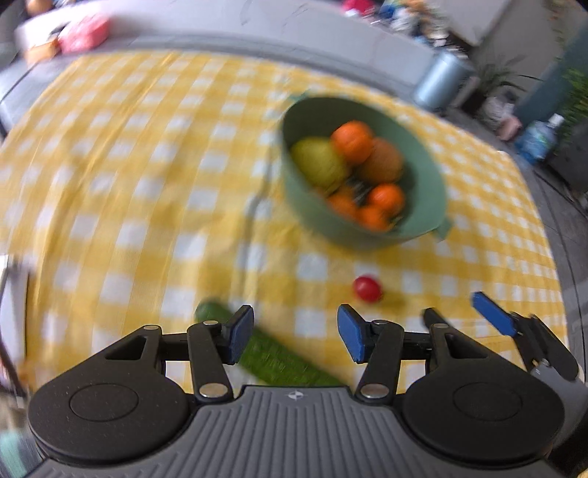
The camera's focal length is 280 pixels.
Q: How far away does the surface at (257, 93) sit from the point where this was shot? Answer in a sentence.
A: Relative to the camera, the surface at (257, 93) sits at a depth of 37.7 cm.
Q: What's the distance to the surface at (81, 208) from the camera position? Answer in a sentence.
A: The camera sees the surface at (81, 208) at a depth of 23.0 cm.
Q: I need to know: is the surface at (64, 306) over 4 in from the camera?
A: Yes
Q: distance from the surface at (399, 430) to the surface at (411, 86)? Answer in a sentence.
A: In the real scene, the surface at (399, 430) and the surface at (411, 86) are separated by 193.0 cm, point to point.
